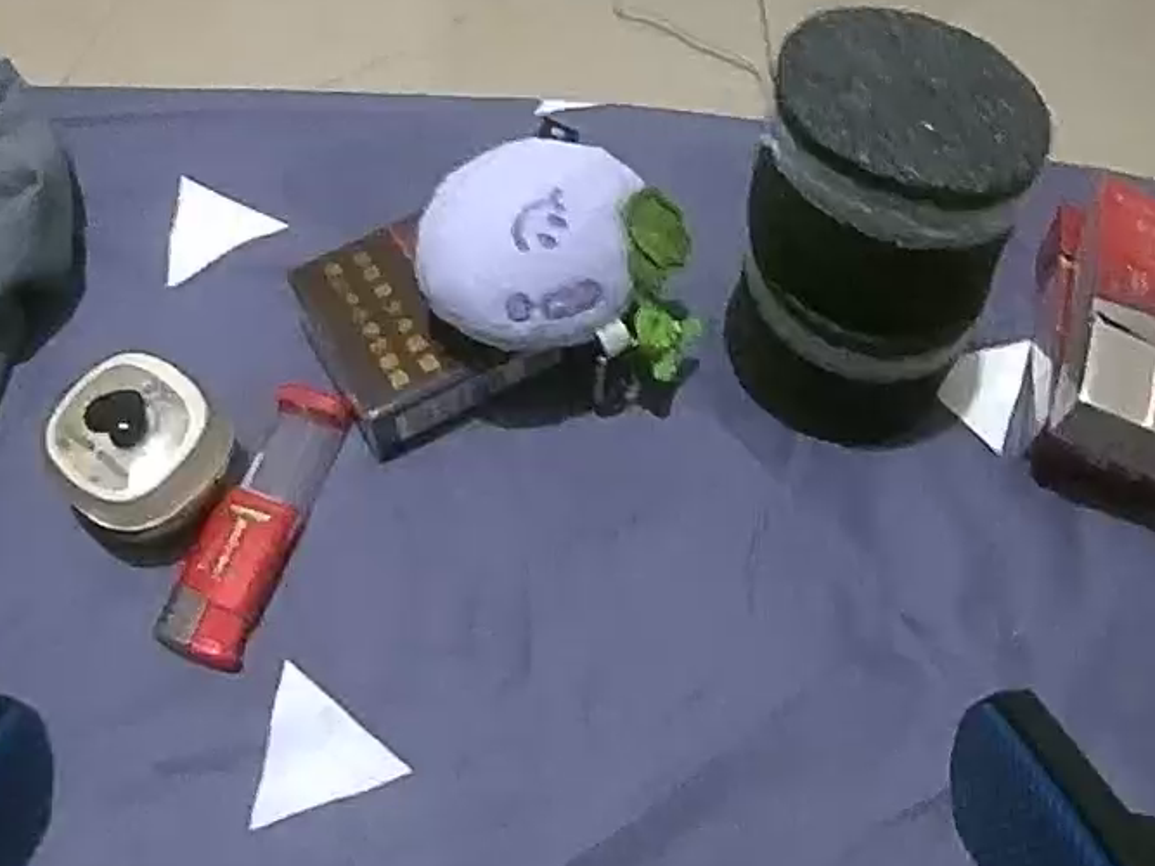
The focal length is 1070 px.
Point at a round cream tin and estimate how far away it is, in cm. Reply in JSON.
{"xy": [139, 449], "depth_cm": 24.8}
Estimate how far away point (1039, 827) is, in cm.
8.6
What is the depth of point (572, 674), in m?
0.246
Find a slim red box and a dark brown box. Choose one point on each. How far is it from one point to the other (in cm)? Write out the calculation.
Slim red box: at (255, 532), depth ≈ 25.7 cm
Dark brown box: at (407, 342), depth ≈ 27.3 cm
Gap across the image ≈ 6.0 cm
Depth gap = 27.3 − 25.7 = 1.6 cm
Straight-line distance = √(gap across the image² + depth gap²) = √(6.0² + 1.6²) = 6.2 cm
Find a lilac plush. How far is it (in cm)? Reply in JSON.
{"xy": [532, 250], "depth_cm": 24.9}
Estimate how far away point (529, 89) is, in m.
1.115
